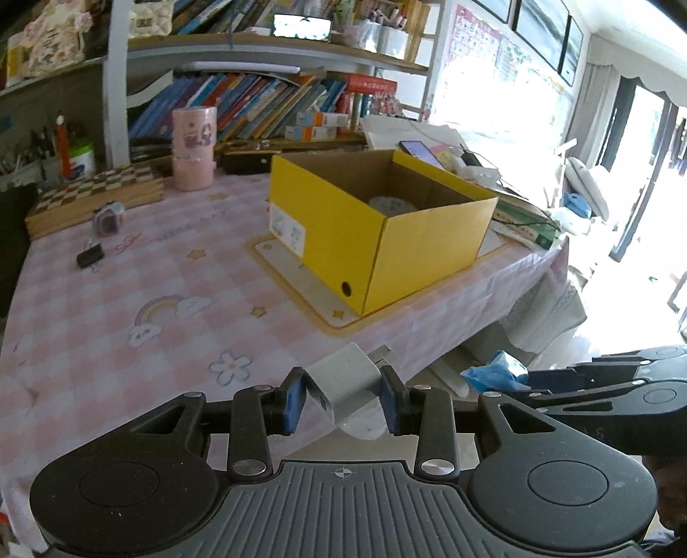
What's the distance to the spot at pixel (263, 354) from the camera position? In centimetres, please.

28.4 centimetres

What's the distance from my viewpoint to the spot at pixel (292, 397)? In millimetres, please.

110 millimetres

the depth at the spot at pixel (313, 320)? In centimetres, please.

32.8 centimetres

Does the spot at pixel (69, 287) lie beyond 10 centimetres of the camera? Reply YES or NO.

YES

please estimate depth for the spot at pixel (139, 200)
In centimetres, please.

47.2 centimetres

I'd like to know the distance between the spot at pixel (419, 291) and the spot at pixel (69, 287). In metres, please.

0.456 metres

